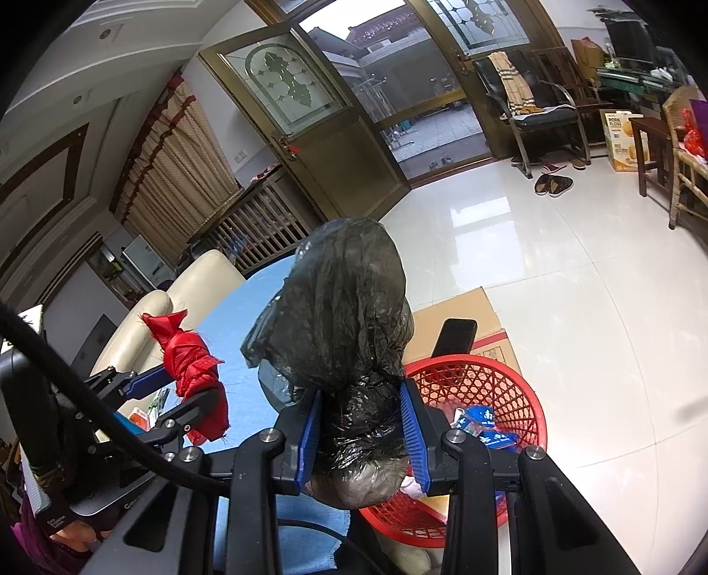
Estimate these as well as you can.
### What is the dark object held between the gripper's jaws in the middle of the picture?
It is a crumpled black plastic bag.

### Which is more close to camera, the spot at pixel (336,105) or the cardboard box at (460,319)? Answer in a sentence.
Of the spot at pixel (336,105) and the cardboard box at (460,319), the one in front from the camera's view is the cardboard box at (460,319).

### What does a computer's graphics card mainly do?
It works out the images that are shown on the screen.

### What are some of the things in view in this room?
A plastic bag, red basket, phone, shoes, chairs, sofa, curtain and door.

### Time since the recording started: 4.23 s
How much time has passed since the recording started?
4.23 s

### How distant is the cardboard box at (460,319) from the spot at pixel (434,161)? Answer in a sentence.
The spot at pixel (434,161) and the cardboard box at (460,319) sit about 254cm from each other.

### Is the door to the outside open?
Yes, the door is open and the paved area outside can be seen.

